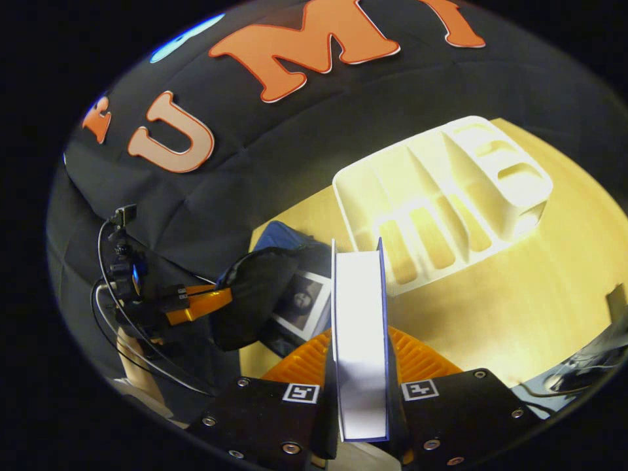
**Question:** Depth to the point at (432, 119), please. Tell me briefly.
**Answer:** Looks like 428 mm.

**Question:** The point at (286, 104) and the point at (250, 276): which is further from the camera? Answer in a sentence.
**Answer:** I'd go with the point at (286, 104).

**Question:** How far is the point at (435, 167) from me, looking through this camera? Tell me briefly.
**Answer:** Roughly 356 mm.

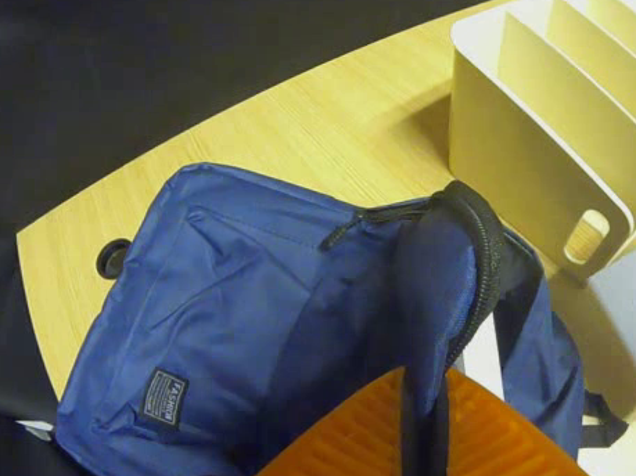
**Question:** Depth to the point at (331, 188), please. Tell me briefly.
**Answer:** Looks like 506 mm.

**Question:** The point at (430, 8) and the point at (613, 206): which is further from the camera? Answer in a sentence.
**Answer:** I'd go with the point at (430, 8).

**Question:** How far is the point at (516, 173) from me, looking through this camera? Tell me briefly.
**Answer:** Roughly 368 mm.

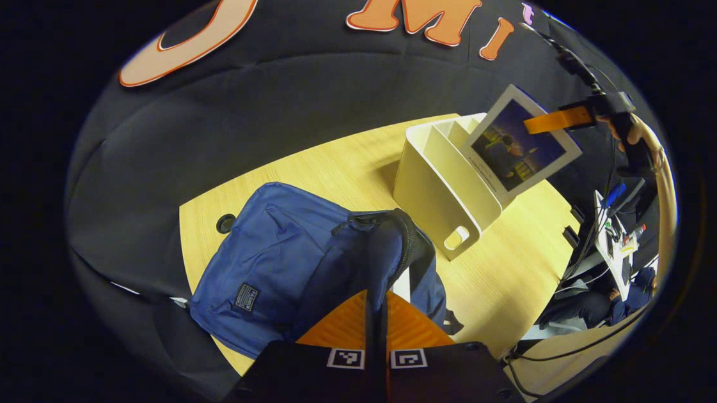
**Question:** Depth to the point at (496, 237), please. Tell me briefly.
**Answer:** Looks like 419 mm.

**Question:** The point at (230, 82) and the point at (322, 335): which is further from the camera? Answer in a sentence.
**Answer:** I'd go with the point at (230, 82).

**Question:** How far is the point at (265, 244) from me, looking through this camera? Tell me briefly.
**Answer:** Roughly 295 mm.

